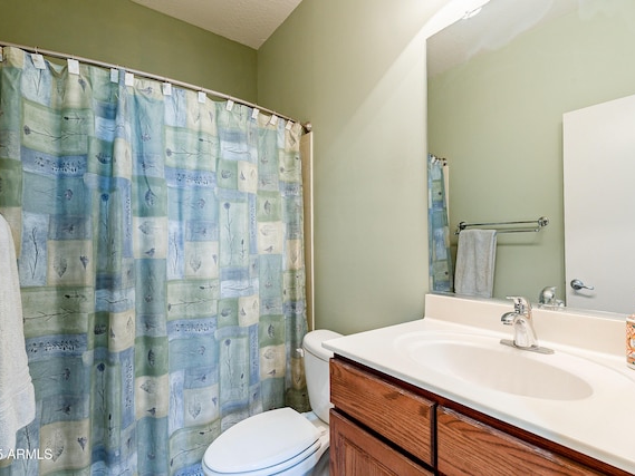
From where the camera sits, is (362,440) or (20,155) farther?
(20,155)

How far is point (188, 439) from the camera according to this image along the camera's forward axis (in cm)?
144

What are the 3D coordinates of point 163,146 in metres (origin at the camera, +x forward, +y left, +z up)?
(1.40, 0.69, 0.41)

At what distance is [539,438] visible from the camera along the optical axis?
0.49 metres

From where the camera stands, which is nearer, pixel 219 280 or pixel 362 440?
pixel 362 440

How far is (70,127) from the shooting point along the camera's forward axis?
123 cm

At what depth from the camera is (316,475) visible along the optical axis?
1.23 m

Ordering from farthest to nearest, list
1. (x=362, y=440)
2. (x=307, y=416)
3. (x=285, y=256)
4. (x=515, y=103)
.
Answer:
1. (x=285, y=256)
2. (x=307, y=416)
3. (x=515, y=103)
4. (x=362, y=440)

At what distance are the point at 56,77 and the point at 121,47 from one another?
0.93m

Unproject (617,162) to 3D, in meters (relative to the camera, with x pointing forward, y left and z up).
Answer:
(0.79, -0.81, 0.20)

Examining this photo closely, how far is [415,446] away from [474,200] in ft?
2.78

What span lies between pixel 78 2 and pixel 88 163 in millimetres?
1290

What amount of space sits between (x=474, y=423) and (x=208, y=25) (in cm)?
266

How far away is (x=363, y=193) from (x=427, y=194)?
1.14ft

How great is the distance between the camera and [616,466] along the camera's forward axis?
41cm

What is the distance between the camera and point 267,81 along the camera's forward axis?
233 cm

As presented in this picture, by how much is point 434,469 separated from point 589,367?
0.46 metres

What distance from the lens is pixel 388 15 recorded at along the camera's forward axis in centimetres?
134

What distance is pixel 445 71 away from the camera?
1.18 metres

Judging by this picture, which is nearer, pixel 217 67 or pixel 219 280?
pixel 219 280

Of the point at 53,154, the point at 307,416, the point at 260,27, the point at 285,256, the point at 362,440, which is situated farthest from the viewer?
the point at 260,27

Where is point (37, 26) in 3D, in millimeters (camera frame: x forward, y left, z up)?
(1719, 1516, 1149)

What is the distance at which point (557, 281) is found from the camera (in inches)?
35.2
